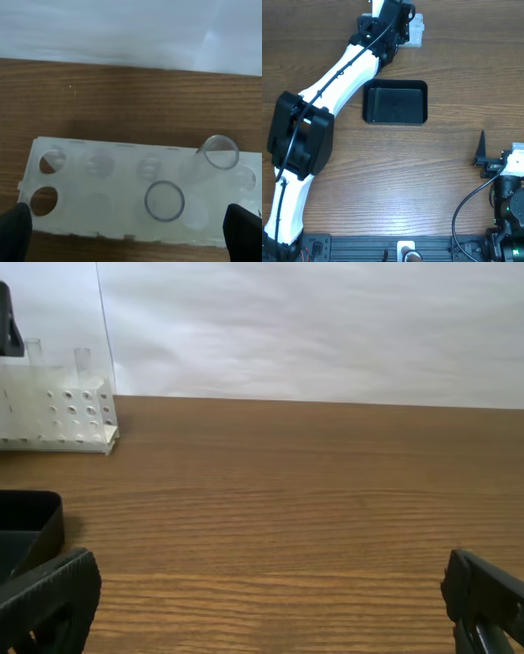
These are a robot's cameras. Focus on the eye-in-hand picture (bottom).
the point at <32, 514> ↔ the rack at <27, 415> distance: 167 mm.
the white wall at <359, 327> z distance from camera: 574 mm.
lens-to-rack at <27, 415> distance: 433 mm.
estimated depth of the point at <50, 446>: 456 mm.
extra camera distance the point at <371, 507> compared to the point at <32, 514>: 72 mm.
the point at <249, 540> z-depth: 344 mm.
